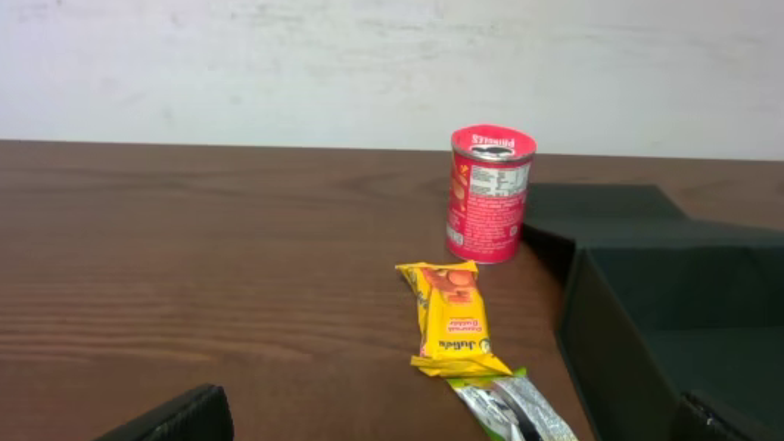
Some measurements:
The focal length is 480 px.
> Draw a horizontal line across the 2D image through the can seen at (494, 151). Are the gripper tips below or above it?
The gripper tips appear below the can seen at (494, 151) in the 2D image.
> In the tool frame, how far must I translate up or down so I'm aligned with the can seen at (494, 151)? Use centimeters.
Go 3.1 cm down.
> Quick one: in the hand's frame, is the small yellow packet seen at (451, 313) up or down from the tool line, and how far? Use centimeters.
Go 11.2 cm down.
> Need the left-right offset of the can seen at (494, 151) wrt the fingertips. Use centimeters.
Approximately 3.7 cm to the right.
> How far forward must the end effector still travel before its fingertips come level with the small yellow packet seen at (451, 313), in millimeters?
196 mm.
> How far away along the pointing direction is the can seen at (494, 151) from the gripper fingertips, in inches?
About 12.1 in.
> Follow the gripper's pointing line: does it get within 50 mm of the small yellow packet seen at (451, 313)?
nope
